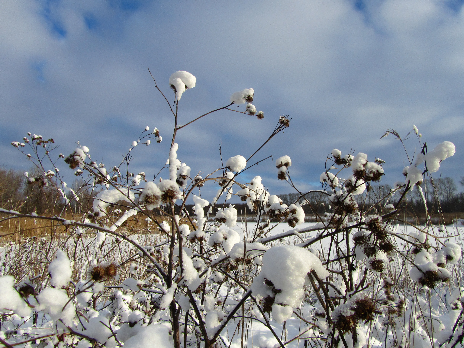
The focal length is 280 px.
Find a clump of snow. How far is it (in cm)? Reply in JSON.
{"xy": [286, 278], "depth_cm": 38.3}
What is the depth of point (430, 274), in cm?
51.6
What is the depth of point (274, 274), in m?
0.389
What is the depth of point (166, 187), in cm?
44.3
